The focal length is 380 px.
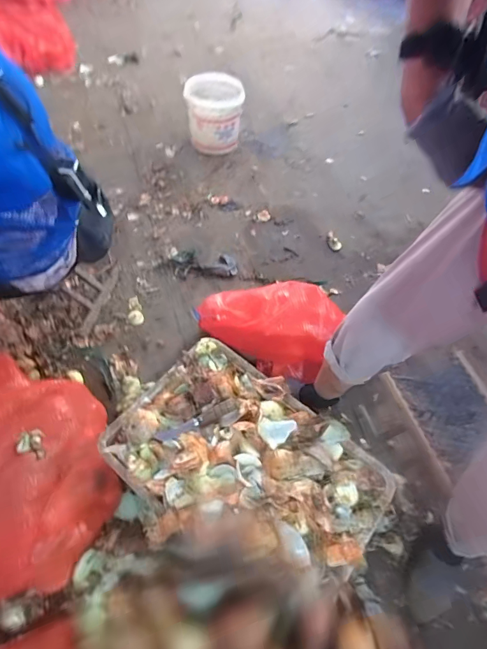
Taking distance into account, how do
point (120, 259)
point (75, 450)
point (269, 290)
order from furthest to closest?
point (120, 259), point (269, 290), point (75, 450)

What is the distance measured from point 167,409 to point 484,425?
72.8 cm

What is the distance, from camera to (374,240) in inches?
60.90

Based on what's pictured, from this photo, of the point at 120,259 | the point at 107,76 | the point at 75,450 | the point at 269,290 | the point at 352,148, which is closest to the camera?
the point at 75,450

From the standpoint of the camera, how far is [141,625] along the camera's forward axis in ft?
2.426

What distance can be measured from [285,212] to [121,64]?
4.735 feet

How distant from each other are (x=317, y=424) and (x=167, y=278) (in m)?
0.766

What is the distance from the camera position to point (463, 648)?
0.826m

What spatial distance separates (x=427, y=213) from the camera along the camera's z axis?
61.98 inches

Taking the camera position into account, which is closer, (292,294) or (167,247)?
(292,294)

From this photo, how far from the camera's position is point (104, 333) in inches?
46.59

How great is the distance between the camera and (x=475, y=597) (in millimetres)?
882

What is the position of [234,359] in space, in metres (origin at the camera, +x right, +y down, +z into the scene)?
(-0.022, 0.084, 0.891)

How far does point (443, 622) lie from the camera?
846 mm

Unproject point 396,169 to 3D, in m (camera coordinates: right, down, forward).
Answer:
(0.691, -0.700, 1.696)

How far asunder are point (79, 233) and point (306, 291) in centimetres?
64.8

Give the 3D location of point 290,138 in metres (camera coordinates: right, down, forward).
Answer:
(0.228, -0.904, 1.830)

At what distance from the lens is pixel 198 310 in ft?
3.588

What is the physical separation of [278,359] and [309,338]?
0.365 feet

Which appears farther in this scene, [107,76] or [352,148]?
[107,76]

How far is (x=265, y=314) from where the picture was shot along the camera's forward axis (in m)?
1.086

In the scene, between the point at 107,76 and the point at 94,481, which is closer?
the point at 94,481

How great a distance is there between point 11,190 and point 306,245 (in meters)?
0.987
